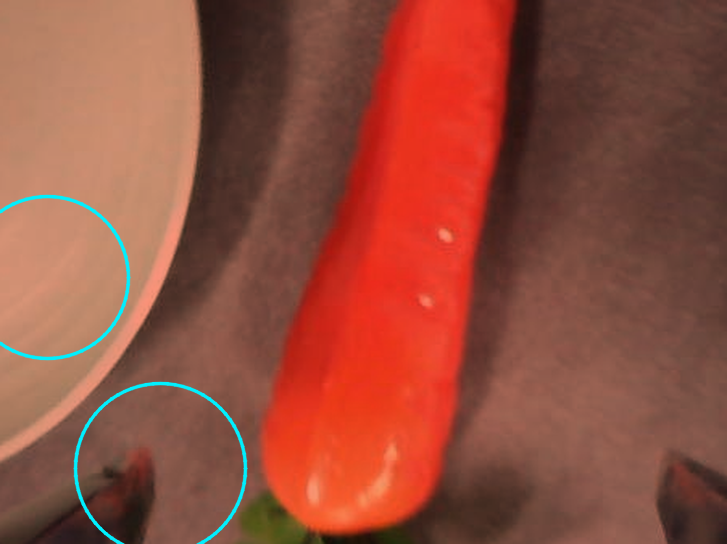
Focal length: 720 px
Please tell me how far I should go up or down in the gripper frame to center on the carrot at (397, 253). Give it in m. 0.034 metres up.
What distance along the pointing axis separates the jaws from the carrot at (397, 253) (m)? 0.026 metres.
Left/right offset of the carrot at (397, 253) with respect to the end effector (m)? 0.002 metres to the left.
